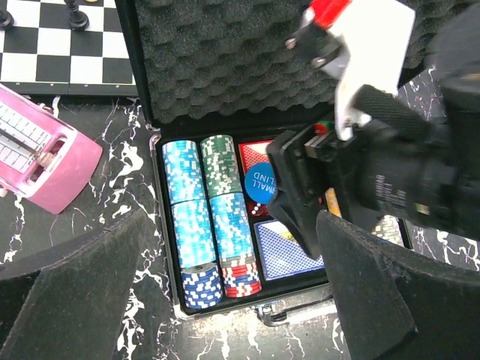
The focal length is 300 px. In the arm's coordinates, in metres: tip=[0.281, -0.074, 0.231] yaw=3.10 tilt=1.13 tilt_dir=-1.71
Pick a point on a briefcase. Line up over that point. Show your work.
Briefcase: pixel (166, 226)
Where the gripper would land: (200, 238)
Gap right in the image: about -0.036 m
Gap up in the image: about 0.013 m
Image right, in the arm's axes = (cos(yaw), sin(yaw)) = (cos(3.10), sin(3.10)) = (-0.999, 0.042)
Image up, in the arm's axes = (-sin(yaw), cos(yaw)) = (-0.042, -0.999)
Move = gap right * image right + gap up * image up = -0.036 * (-0.999, 0.042) + 0.013 * (-0.042, -0.999) = (0.035, -0.014) m
Target = tip + move = (0.281, -0.074) + (0.035, -0.014) = (0.316, -0.088) m
Distance to move = sqrt(0.035^2 + (-0.014)^2) = 0.038 m
Lined up already (within 0.02 m)? 0.038 >= 0.02, so no
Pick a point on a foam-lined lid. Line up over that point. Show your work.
Foam-lined lid: pixel (226, 61)
Where the gripper would land: (200, 238)
Gap right in the image: about 0.007 m
Gap up in the image: about 0.142 m
Image right, in the arm's axes = (cos(yaw), sin(yaw)) = (cos(3.10), sin(3.10)) = (-0.999, 0.042)
Image up, in the arm's axes = (-sin(yaw), cos(yaw)) = (-0.042, -0.999)
Move = gap right * image right + gap up * image up = 0.007 * (-0.999, 0.042) + 0.142 * (-0.042, -0.999) = (-0.013, -0.142) m
Target = tip + move = (0.281, -0.074) + (-0.013, -0.142) = (0.268, -0.216) m
Distance to move = sqrt((-0.013)^2 + (-0.142)^2) = 0.143 m
Lined up already (within 0.02 m)? 0.143 >= 0.02, so no
